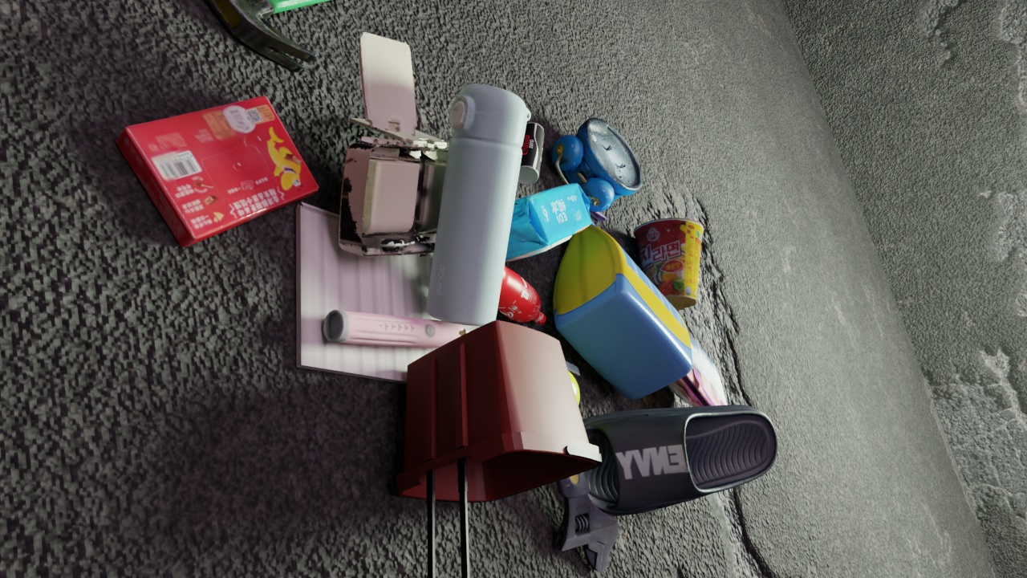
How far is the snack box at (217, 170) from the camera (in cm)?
56.6
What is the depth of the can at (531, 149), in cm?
90.8
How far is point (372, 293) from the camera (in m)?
0.661
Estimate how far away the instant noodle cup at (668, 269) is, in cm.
104.8
